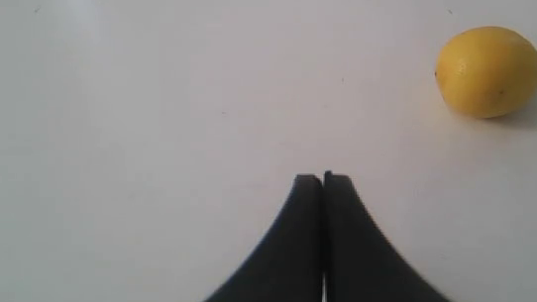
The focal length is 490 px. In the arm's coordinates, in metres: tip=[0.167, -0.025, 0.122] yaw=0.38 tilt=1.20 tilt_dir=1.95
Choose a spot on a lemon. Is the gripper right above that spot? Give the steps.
Lemon: pixel (489, 70)
Going straight down, the gripper lands: below the picture
Offset right in the picture ≈ 0.096 m
Offset up in the picture ≈ 0.140 m
Picture right, in the arm's axes = (cos(yaw), sin(yaw)) = (cos(0.38), sin(0.38)) = (0.929, 0.371)
Picture up, in the arm's axes = (-sin(yaw), cos(yaw)) = (-0.371, 0.929)
Move = offset right × picture right + offset up × picture up = 0.096 × (0.929, 0.371) + 0.140 × (-0.371, 0.929) = (0.037, 0.166) m
Goal = tip + move = (0.167, -0.025) + (0.037, 0.166) = (0.204, 0.141) m
Length of the move = √(0.037² + 0.166²) = 0.170 m
Lined up (within 0.02 m)? 0.170 ≥ 0.02, so no
